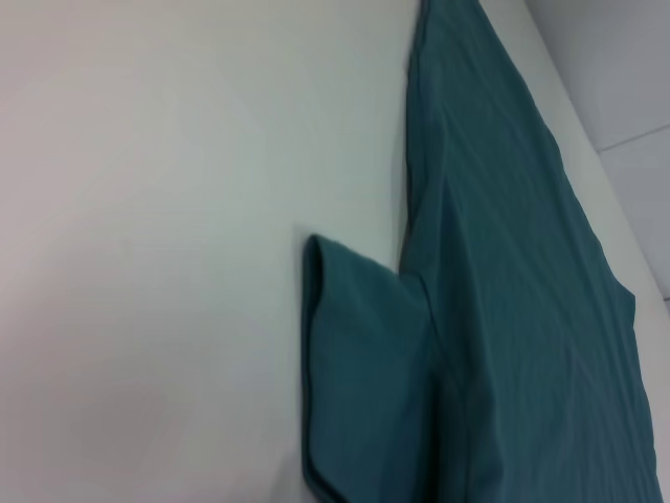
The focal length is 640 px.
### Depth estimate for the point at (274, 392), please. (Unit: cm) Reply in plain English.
It's about 20 centimetres away.

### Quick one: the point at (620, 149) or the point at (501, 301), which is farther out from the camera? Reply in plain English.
The point at (620, 149), by depth.

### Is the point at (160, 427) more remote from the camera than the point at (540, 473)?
No.

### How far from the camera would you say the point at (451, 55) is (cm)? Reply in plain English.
Estimated at 49 centimetres.

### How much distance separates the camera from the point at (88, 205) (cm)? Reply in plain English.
Estimated at 16 centimetres.

